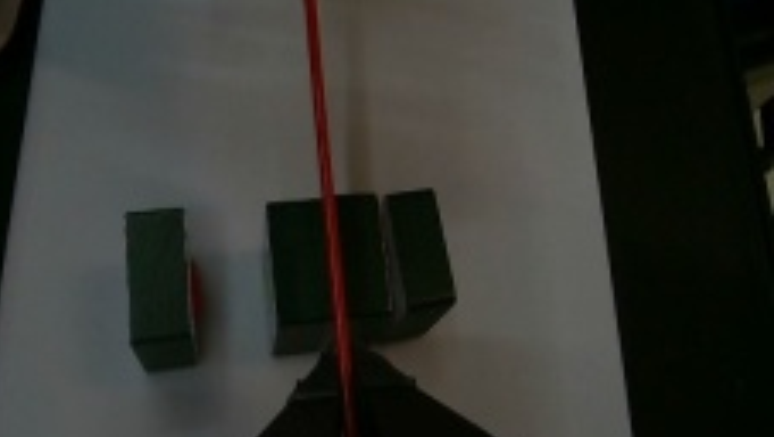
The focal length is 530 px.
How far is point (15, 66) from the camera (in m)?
0.221
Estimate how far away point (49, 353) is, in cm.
19.1
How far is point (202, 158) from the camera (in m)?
0.218
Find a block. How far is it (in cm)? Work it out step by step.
Location: (158, 268)
Edges: (131, 291), (189, 288)
Span in pixels = √((189 − 131)² + (291 − 288)²) = 58 px
True span ≈ 1.8 cm
Depth = focal length × true span / span in pixels = 530 × 1.8 / 58 = 16.4 cm
